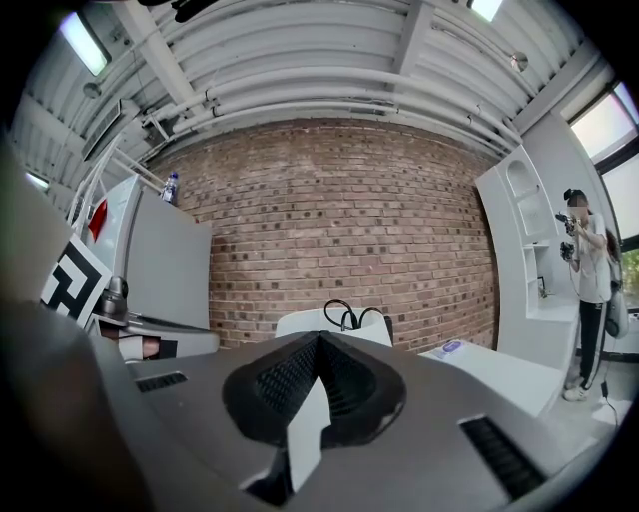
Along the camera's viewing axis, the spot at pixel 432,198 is 90.0 cm out.
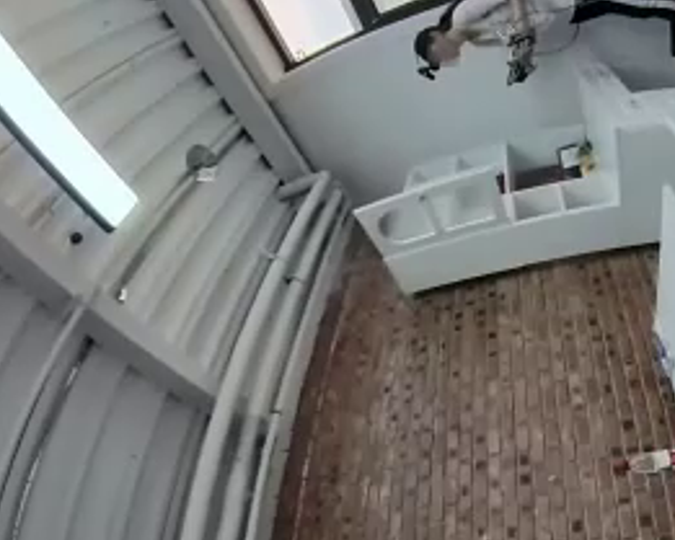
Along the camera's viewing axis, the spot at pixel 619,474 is 92.0 cm out.
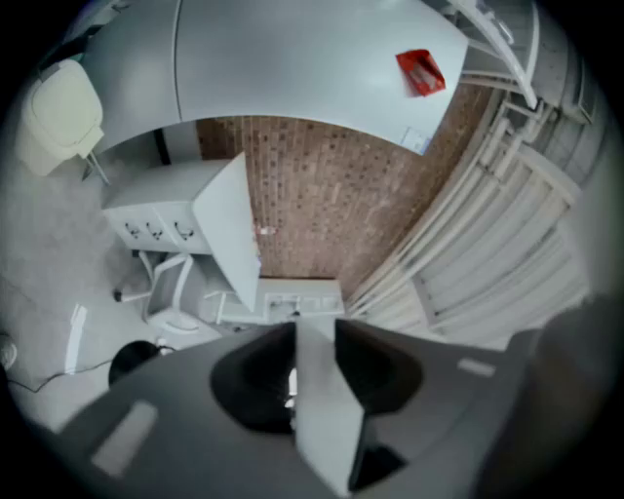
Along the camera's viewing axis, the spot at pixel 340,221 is 145.3 cm out.
